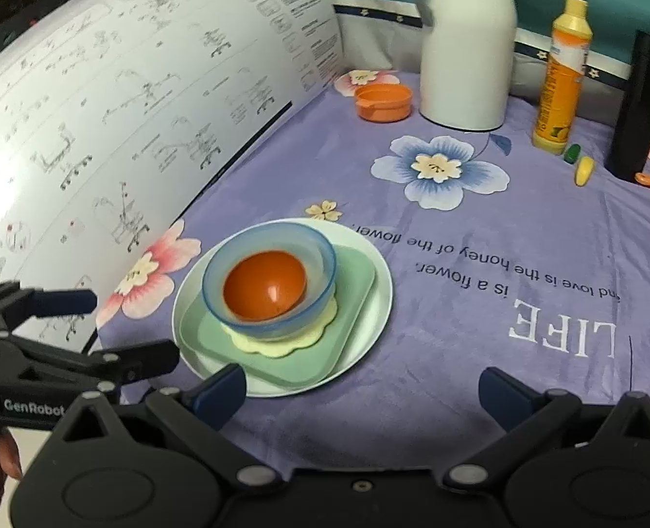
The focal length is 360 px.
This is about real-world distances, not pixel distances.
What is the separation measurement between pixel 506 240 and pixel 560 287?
75 mm

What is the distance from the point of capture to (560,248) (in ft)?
1.032

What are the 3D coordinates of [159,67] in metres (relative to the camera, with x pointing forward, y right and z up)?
(0.408, -0.235, 0.271)

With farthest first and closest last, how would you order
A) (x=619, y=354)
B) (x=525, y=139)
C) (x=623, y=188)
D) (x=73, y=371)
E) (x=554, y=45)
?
(x=525, y=139)
(x=623, y=188)
(x=554, y=45)
(x=619, y=354)
(x=73, y=371)

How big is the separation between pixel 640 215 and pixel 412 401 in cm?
39.5

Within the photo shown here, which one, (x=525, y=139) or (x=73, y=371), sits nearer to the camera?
(x=73, y=371)

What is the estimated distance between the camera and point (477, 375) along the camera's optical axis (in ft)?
0.789

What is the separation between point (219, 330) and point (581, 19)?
0.549 m

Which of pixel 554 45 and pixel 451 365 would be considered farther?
pixel 554 45

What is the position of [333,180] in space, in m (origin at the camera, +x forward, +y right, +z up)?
(0.431, 0.010, 0.102)

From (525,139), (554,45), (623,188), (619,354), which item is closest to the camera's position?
(619,354)

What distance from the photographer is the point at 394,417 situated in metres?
0.229

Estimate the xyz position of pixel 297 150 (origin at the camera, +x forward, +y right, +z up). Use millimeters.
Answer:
(489, -41, 158)

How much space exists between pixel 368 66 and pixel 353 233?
1.690ft

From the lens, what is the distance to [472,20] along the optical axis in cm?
37.4

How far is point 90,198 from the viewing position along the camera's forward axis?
0.370m

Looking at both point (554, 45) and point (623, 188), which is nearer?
point (554, 45)

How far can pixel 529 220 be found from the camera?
347 mm

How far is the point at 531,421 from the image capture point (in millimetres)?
66

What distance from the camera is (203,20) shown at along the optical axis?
440 mm

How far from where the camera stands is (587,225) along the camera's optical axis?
1.094 ft

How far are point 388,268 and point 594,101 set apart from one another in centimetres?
48.1

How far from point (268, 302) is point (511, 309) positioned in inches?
7.94
